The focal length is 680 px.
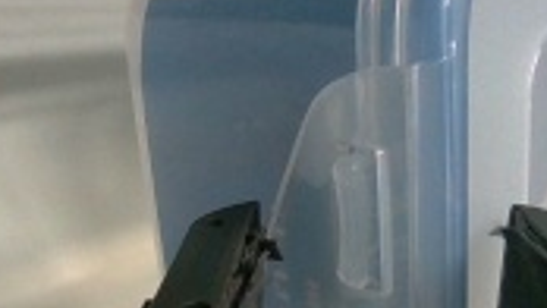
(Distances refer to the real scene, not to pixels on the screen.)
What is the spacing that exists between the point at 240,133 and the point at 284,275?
0.081ft

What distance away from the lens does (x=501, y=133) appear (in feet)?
0.36

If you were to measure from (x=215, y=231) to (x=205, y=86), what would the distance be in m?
0.03

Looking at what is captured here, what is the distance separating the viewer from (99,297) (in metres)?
0.17

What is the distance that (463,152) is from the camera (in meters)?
0.09

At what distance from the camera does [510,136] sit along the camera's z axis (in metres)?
0.12

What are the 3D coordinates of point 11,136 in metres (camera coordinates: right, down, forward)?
(-0.070, -0.004, 0.190)

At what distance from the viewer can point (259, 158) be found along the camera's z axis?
0.373 ft

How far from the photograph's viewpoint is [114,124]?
0.21 m

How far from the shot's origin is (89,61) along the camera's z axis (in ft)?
0.74

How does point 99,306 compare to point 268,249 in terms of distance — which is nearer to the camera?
point 268,249

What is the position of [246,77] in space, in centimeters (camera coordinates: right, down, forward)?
(-0.4, -1.2, 11.1)

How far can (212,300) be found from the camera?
0.08m

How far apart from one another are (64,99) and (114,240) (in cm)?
5.1

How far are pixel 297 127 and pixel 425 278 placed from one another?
0.099 feet

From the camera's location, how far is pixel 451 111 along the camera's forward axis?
0.292ft

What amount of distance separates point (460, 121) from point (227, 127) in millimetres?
42

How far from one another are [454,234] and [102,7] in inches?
7.48

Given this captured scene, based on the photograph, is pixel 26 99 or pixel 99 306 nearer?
pixel 99 306

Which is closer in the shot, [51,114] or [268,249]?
[268,249]

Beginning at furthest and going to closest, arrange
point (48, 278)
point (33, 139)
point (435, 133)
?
1. point (33, 139)
2. point (48, 278)
3. point (435, 133)

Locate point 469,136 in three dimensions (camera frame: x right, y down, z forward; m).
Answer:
(0.028, -0.002, 0.095)

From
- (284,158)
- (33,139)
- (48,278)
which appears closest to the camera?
(284,158)
